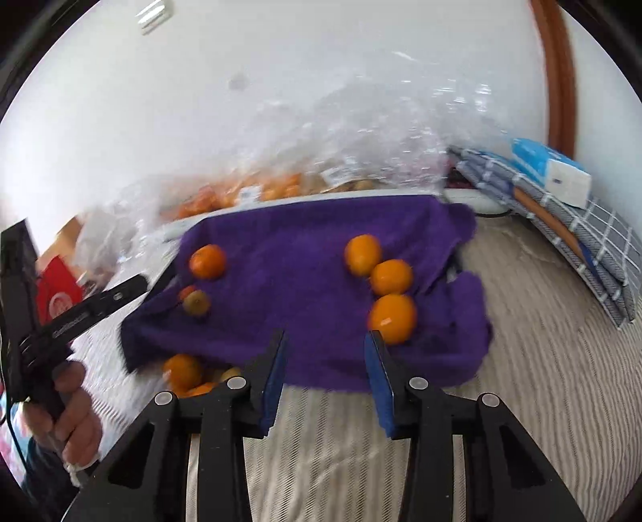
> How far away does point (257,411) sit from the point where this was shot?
about 65 mm
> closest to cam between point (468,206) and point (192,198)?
point (468,206)
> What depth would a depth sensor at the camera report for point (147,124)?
about 389 mm
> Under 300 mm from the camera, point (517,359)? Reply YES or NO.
YES
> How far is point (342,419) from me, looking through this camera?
about 146 mm
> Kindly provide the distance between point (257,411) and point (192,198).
about 483 mm
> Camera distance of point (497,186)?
about 233 mm
